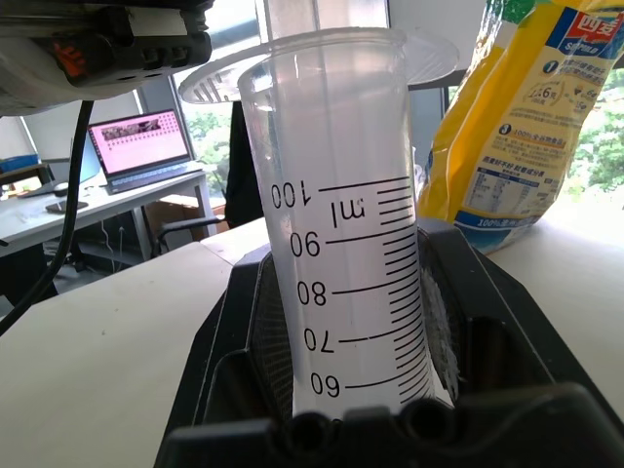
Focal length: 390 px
Point (416, 234) — depth? (in centimeters)
Answer: 8.4 cm
Point (416, 356) — depth? (in centimeters)
Answer: 8.6 cm
Point (305, 92) — depth? (in centimeters)
Answer: 7.3 cm
